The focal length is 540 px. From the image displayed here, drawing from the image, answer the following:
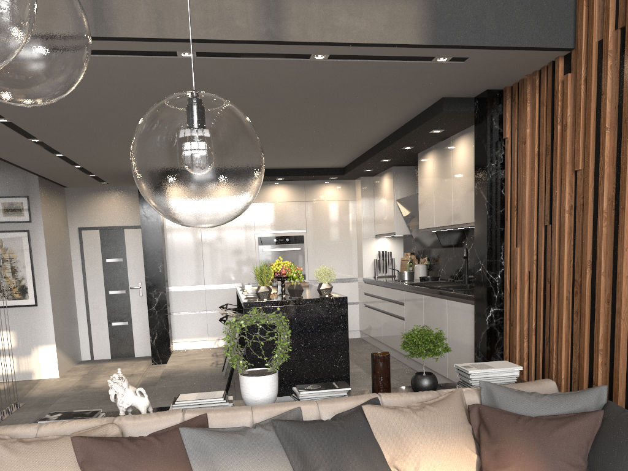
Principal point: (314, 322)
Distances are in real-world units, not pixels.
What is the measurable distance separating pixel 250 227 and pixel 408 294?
9.18ft

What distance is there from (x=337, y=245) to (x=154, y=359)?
3009 millimetres

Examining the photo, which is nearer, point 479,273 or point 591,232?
point 591,232

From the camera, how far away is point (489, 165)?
3896 millimetres

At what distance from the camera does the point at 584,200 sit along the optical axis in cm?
305

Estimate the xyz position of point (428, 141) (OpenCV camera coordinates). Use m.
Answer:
(1.09, -1.73, 5.11)

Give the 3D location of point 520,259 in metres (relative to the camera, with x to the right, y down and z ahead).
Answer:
(1.45, -0.44, 3.77)

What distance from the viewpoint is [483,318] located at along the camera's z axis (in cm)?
409

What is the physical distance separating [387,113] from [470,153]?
799 mm

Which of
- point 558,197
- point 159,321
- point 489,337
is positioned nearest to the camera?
point 558,197

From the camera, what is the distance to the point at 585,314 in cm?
310

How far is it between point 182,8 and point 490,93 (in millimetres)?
2233

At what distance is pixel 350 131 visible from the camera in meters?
5.02

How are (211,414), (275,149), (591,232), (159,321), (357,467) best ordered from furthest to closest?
(159,321) → (275,149) → (591,232) → (211,414) → (357,467)

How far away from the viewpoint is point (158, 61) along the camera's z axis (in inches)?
119

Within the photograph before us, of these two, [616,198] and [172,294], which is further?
[172,294]

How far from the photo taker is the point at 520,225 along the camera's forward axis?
12.3 feet

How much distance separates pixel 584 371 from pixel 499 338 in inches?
38.0

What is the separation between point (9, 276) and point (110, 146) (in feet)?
9.20

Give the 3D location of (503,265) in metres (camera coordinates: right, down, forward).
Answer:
(1.41, -0.43, 4.01)

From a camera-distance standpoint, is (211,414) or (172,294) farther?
(172,294)

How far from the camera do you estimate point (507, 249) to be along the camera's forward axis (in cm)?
392

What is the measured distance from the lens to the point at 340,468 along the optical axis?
7.47 ft
